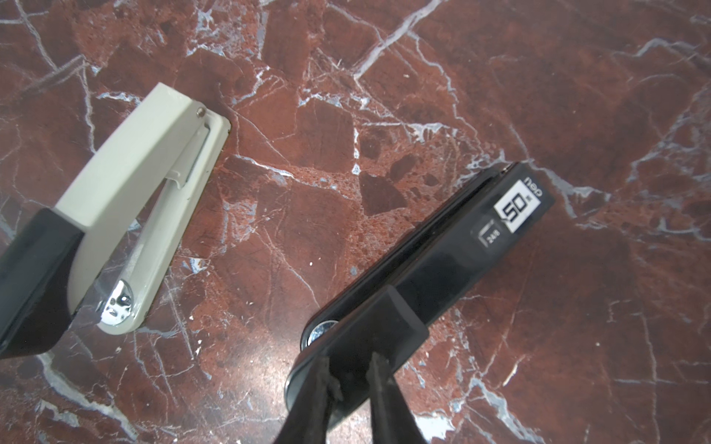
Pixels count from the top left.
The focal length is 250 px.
how much do i slide the jaws over and up or down so they're lined up on the stapler located at <166, 142>
(Unit: inches) A rough figure will do. Number only. Use signs: + is right and down.
(-4, -2)

What is the depth gap between the gripper fingertips and the stapler located at <166, 142>, along the approach direction only? (Unit: inches) A rough figure will do. Number only.
3

